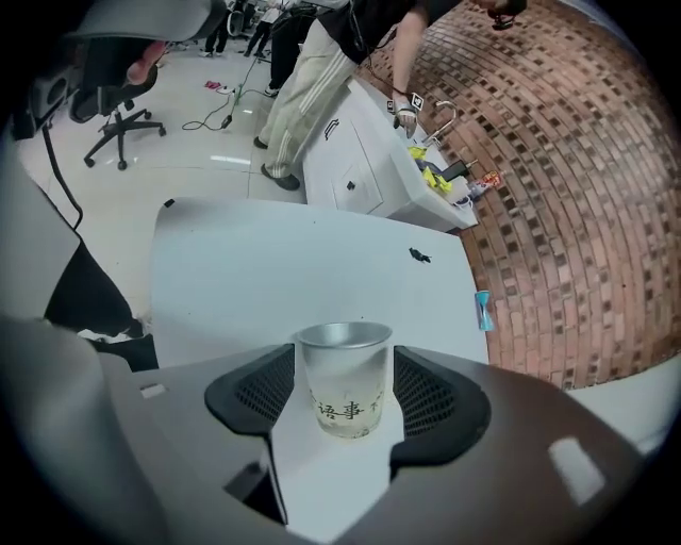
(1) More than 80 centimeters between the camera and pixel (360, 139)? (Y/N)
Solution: N.
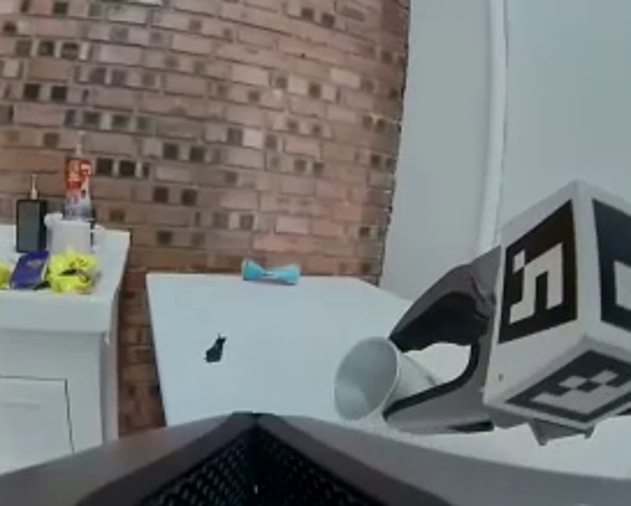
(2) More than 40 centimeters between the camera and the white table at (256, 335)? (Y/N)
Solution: Y.
